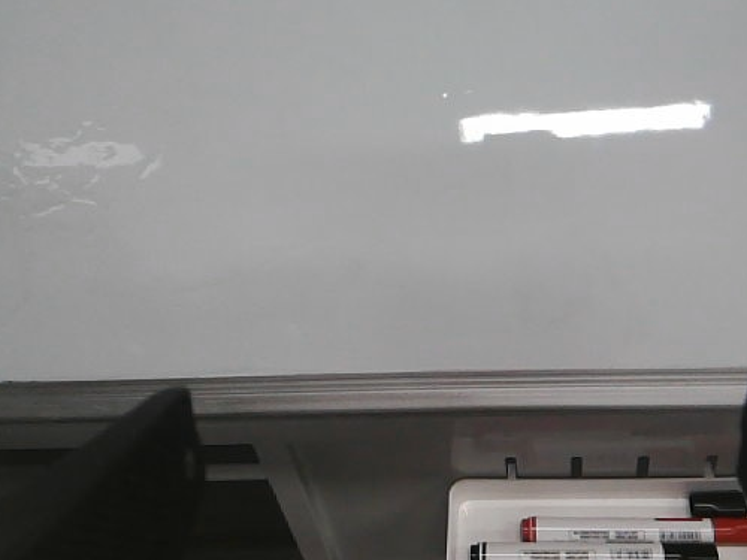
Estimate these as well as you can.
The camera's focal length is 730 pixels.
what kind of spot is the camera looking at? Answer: it's facing the lower part of a shiny whiteboard, with a white tray of markers below it.
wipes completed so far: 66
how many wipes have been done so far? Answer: 66 wipes
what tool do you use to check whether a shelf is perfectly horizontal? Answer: a spirit level
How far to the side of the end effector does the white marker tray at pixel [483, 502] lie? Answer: 0.4 inches to the right
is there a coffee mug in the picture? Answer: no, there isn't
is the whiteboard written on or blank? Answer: blank
